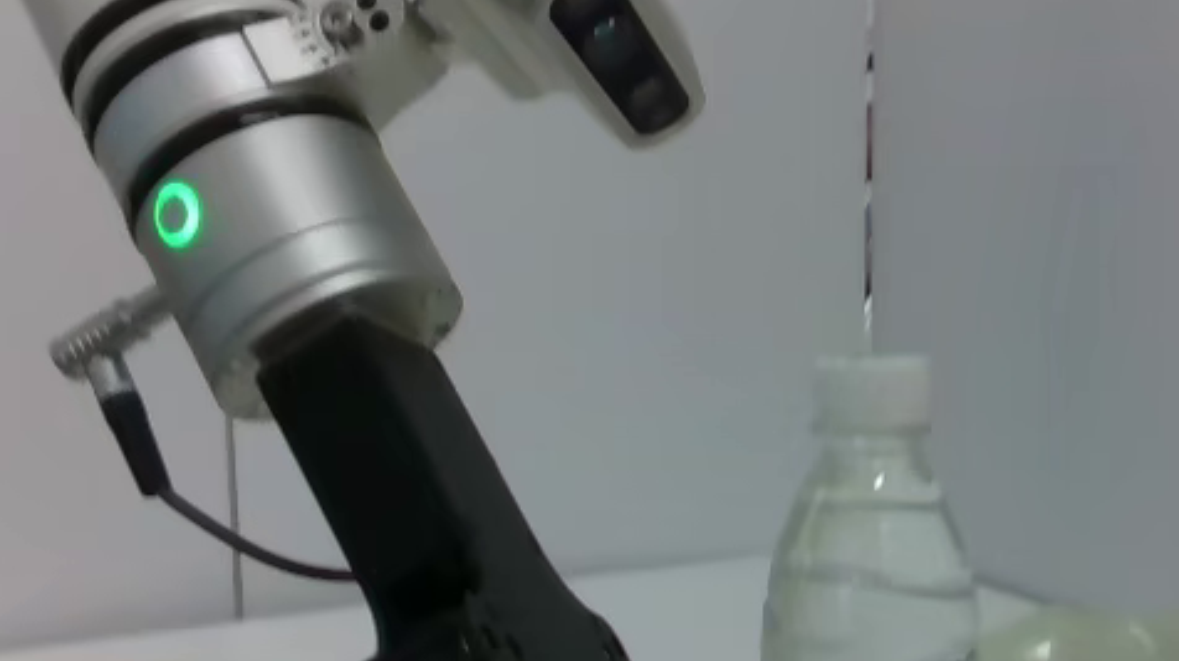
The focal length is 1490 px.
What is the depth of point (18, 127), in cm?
77.5
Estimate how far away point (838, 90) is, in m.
0.978
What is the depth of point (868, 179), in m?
0.998
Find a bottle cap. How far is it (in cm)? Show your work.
Pixel: (868, 394)
Opposite edges: (816, 393), (930, 393)
Size in pixels = 930 - 816 = 114 px
Actual size ~ 3.0 cm
Distance = focal length * actual size / size in pixels = 1490 * 3.0 / 114 = 39.2 cm
